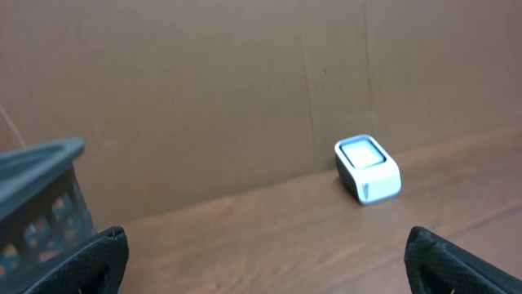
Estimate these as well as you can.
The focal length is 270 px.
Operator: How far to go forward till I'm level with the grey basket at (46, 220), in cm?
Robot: 10.0 centimeters
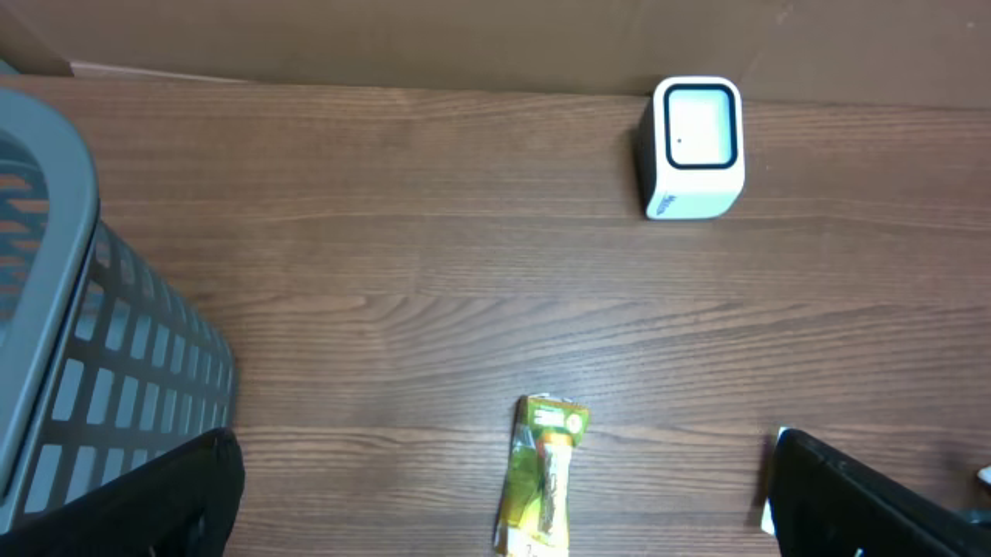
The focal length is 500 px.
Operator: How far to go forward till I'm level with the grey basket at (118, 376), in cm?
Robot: 13.9 centimeters
